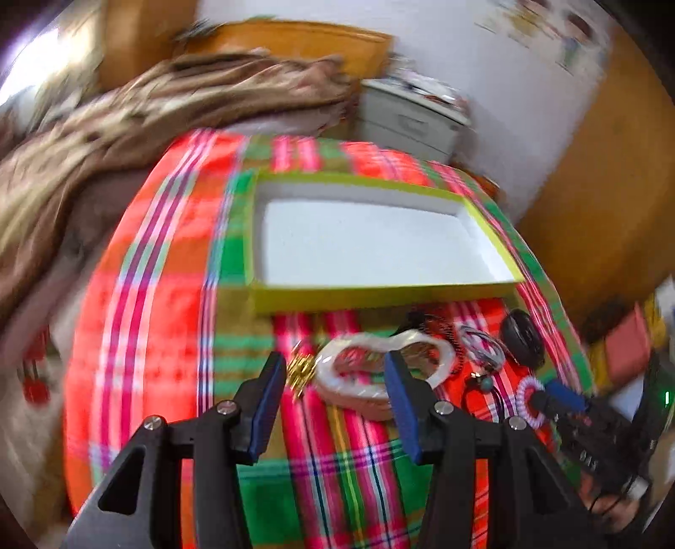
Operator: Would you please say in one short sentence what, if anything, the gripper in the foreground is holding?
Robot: The gripper's fingers are open and do not appear to be holding anything.
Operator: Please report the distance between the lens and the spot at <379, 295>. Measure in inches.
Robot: Approximately 7.7 inches.
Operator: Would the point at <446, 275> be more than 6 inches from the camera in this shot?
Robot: Yes
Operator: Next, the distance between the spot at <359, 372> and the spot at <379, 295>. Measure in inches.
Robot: About 2.3 inches apart.
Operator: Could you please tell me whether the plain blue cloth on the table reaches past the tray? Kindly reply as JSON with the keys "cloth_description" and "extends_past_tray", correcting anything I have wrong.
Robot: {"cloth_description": "The cloth is not plain blue; it is a plaid of red, green, pink and white.", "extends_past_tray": true}
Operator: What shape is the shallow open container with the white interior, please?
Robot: Rectangular
